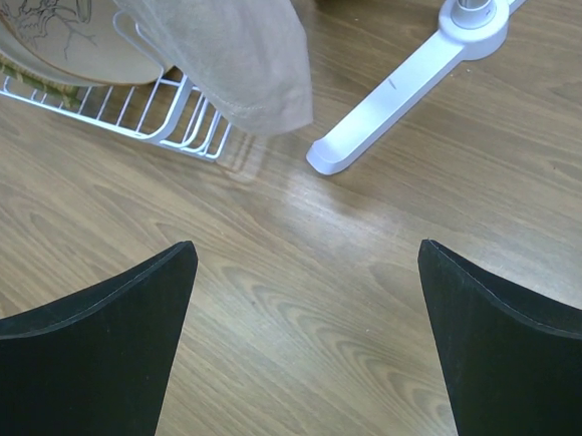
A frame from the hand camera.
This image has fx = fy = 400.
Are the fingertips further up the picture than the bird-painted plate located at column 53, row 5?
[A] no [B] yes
A
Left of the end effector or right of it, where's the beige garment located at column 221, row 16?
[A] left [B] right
A
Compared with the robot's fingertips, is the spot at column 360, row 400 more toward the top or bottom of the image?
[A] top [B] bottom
B
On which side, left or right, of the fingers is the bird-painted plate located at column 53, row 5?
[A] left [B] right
A
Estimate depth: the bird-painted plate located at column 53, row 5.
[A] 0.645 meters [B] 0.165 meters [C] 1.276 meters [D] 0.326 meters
D
